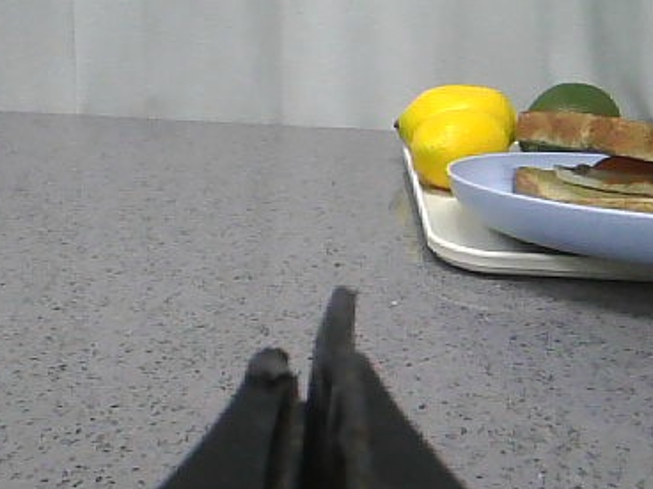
**How far from the camera would you say the spot at <107, 62> is?
A: 42.0in
B: 59.5in
C: 84.2in
D: 29.7in**
D

**What's the camera depth reading for the spot at <9, 323>?
A: 14.8in
B: 6.8in**
A

**Depth reading at the spot at <533, 484>?
A: 47.4in
B: 23.1in
C: 5.5in
D: 11.3in**
D

**At what distance from the camera does the spot at <534, 436> appear?
A: 12.3in
B: 19.1in**
A

